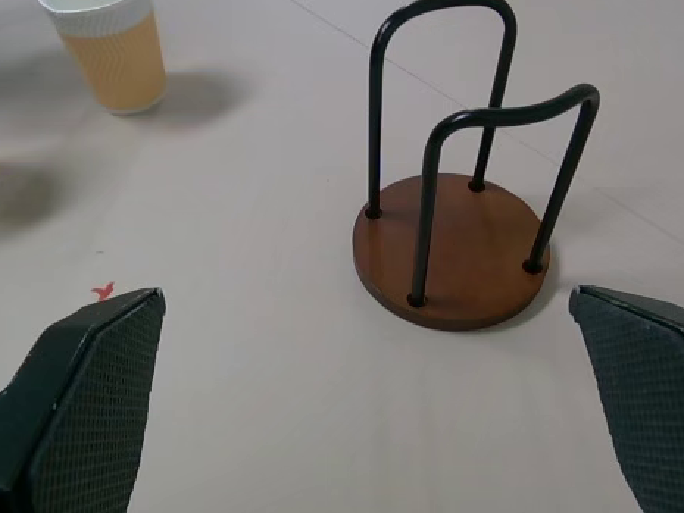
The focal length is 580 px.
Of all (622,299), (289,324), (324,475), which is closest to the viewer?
(622,299)

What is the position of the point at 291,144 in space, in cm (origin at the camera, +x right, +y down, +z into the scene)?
(-3.3, -7.4, 38.2)

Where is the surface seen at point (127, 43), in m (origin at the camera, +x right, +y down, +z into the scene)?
(-0.143, -0.142, 0.374)

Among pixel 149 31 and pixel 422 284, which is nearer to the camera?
pixel 422 284

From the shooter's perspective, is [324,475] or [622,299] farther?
[324,475]

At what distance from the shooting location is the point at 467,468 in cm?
24.9

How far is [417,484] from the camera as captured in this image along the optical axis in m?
0.244

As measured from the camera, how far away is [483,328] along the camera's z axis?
0.951ft

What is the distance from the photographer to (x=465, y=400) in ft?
0.877

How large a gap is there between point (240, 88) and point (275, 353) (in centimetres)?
22.5

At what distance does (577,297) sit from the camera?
0.347 feet

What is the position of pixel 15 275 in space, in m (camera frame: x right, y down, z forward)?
(-0.184, 0.011, 0.316)

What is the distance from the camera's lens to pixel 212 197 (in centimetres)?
35.2

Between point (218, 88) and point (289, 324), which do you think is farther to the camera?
point (218, 88)

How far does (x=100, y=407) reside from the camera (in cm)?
7.1

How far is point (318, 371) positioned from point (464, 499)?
0.084 metres

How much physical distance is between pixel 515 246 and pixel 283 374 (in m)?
0.139

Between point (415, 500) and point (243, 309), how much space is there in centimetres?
12.3

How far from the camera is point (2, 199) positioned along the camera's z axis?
355 millimetres

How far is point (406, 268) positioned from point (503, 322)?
55 mm

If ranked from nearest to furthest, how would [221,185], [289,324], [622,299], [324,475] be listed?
[622,299] < [324,475] < [289,324] < [221,185]

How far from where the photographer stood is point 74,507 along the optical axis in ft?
0.208

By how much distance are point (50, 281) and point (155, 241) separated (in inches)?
2.39
